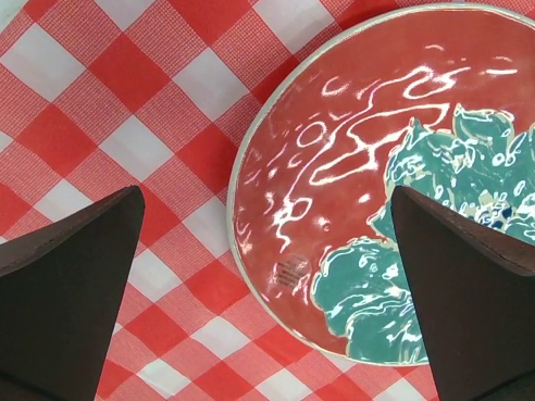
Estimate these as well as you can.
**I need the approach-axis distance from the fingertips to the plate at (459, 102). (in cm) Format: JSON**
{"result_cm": 8.0}

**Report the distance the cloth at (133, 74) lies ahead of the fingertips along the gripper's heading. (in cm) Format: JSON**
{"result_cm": 8.7}

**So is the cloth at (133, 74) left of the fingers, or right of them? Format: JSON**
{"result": "left"}

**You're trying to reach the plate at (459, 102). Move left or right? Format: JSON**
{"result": "right"}

